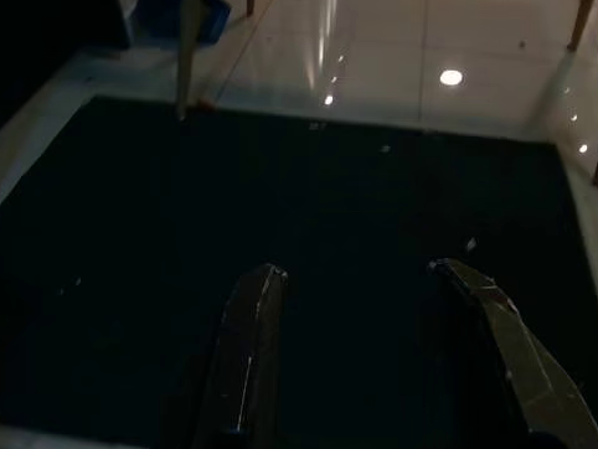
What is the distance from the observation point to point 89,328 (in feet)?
3.185

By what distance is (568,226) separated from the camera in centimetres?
109.9

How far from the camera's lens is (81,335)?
96.3 centimetres

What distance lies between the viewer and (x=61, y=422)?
875mm

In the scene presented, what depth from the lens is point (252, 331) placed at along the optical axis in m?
0.081

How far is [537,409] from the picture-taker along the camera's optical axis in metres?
0.065

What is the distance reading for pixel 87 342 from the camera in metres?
0.954

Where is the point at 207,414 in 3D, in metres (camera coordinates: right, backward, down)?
(-0.012, -0.067, 0.025)

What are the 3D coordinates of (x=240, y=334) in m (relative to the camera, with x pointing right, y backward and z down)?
(-0.009, -0.081, 0.017)

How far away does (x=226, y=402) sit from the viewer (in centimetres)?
7.0

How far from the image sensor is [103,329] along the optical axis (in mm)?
969
